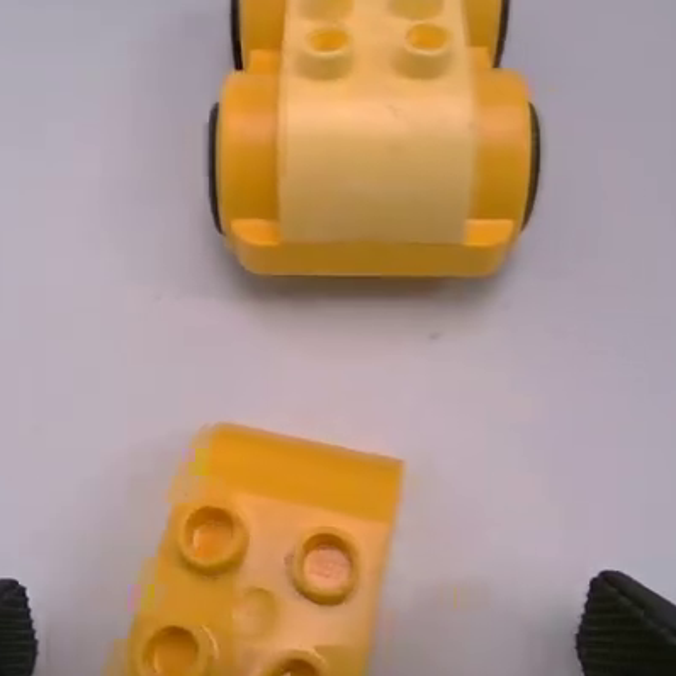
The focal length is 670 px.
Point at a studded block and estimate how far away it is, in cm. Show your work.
Position in the image: (257, 624)
Edges: (141, 595), (372, 638)
Apparent span = sqrt((372 - 141)^2 + (638 - 595)^2) = 235 px
Actual span: about 3.1 cm
Distance from the camera = focal length * actual span / apparent span = 670 * 3.1 / 235 = 8.8 cm
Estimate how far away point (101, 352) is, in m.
0.13
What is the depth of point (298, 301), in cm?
13.6
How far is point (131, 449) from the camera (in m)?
0.12
